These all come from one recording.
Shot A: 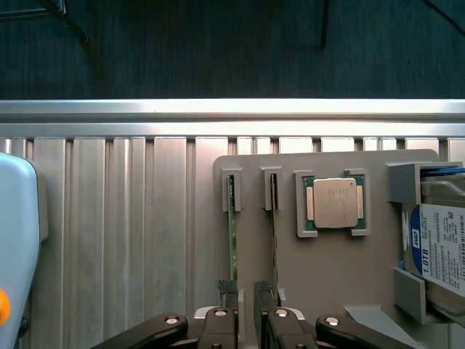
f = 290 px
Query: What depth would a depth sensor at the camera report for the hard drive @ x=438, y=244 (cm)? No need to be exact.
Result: ~21 cm
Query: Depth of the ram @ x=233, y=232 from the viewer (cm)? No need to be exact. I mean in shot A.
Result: ~25 cm
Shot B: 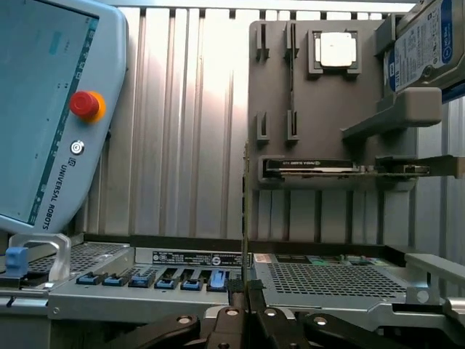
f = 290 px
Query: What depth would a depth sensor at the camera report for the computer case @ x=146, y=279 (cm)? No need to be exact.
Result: ~23 cm
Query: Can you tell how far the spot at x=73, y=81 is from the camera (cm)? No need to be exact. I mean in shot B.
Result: ~34 cm
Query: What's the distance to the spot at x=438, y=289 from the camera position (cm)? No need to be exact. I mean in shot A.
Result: ~21 cm
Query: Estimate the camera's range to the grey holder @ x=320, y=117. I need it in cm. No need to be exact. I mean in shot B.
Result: ~36 cm
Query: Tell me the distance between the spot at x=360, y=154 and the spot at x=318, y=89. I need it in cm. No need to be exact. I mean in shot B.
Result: ~10 cm
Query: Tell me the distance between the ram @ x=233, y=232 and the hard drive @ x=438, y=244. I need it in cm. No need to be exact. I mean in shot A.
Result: ~16 cm
